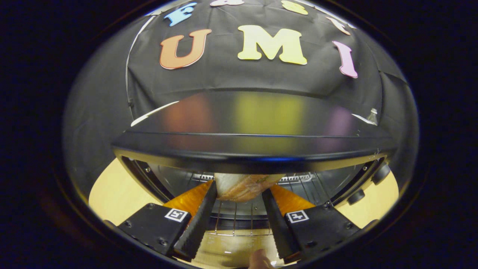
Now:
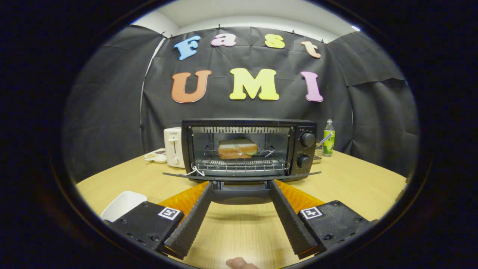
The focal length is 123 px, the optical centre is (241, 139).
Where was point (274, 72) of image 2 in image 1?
[298, 34]
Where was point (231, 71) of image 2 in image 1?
[240, 27]
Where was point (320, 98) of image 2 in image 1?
[355, 75]
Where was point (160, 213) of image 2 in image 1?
on the gripper
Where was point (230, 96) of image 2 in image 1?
[239, 55]
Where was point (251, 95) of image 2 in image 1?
[268, 55]
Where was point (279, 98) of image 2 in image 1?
[307, 63]
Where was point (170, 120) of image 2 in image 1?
[160, 92]
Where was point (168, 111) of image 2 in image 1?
[157, 82]
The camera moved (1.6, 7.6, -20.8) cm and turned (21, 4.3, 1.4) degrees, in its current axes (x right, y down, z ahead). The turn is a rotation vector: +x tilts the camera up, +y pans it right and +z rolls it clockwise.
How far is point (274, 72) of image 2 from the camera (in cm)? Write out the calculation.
Match in image 1: (298, 34)
Lens distortion: too large to triangulate
Estimated depth ≈ 78.7 cm
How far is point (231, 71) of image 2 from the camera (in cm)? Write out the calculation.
Match in image 1: (240, 27)
Lens distortion: too large to triangulate
Estimated depth ≈ 78.8 cm
